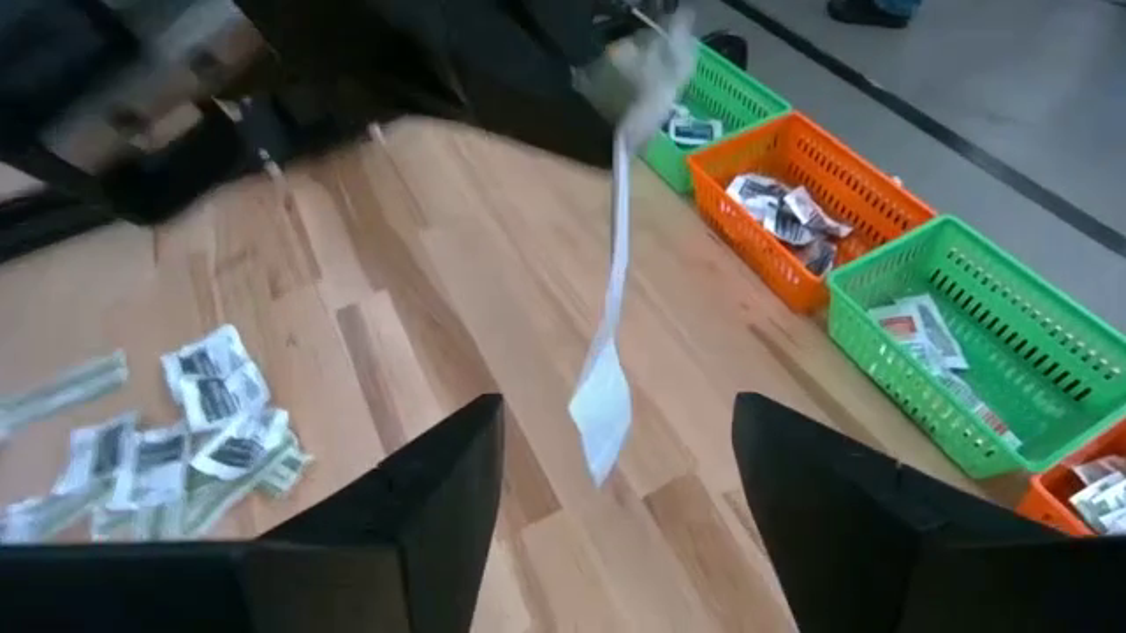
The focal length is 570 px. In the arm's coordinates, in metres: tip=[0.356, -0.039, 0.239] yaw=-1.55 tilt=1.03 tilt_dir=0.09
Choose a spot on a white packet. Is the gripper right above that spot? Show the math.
White packet: pixel (220, 398)
Spot straight below the gripper: below the picture
Offset right in the picture ~ -0.293 m
Offset up in the picture ~ 0.152 m
Picture right, in the arm's axes = (cos(yaw), sin(yaw)) = (cos(-1.55), sin(-1.55)) = (0.021, -1.000)
Picture up, in the arm's axes = (-sin(yaw), cos(yaw)) = (1.000, 0.021)
Move = offset right * picture right + offset up * picture up = -0.293 * (0.021, -1.000) + 0.152 * (1.000, 0.021) = (0.146, 0.296) m
New position = tip + move = (0.356, -0.039) + (0.146, 0.296) = (0.502, 0.257) m
Distance to move = sqrt(0.146**2 + 0.296**2) = 0.330 m
Lined up (within 0.02 m)? 0.330 >= 0.02, so no
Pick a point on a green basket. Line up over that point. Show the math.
Green basket: pixel (1045, 352)
Spot straight below the gripper: below the picture
Offset right in the picture ~ 0.260 m
Offset up in the picture ~ 0.150 m
Picture right, in the arm's axes = (cos(yaw), sin(yaw)) = (cos(-1.55), sin(-1.55)) = (0.021, -1.000)
Picture up, in the arm's axes = (-sin(yaw), cos(yaw)) = (1.000, 0.021)
Move = offset right * picture right + offset up * picture up = 0.260 * (0.021, -1.000) + 0.150 * (1.000, 0.021) = (0.155, -0.257) m
New position = tip + move = (0.356, -0.039) + (0.155, -0.257) = (0.511, -0.296) m
Distance to move = sqrt(0.155**2 + (-0.257)**2) = 0.300 m
Lined up before the move (within 0.02 m)? 0.300 >= 0.02, so no
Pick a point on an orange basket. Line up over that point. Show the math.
Orange basket: pixel (787, 150)
Spot straight below the gripper: below the picture
Offset right in the picture ~ 0.144 m
Offset up in the picture ~ 0.355 m
Picture right, in the arm's axes = (cos(yaw), sin(yaw)) = (cos(-1.55), sin(-1.55)) = (0.021, -1.000)
Picture up, in the arm's axes = (-sin(yaw), cos(yaw)) = (1.000, 0.021)
Move = offset right * picture right + offset up * picture up = 0.144 * (0.021, -1.000) + 0.355 * (1.000, 0.021) = (0.358, -0.137) m
New position = tip + move = (0.356, -0.039) + (0.358, -0.137) = (0.714, -0.176) m
Distance to move = sqrt(0.358**2 + (-0.137)**2) = 0.383 m
Lined up before the move (within 0.02 m)? 0.383 >= 0.02, so no
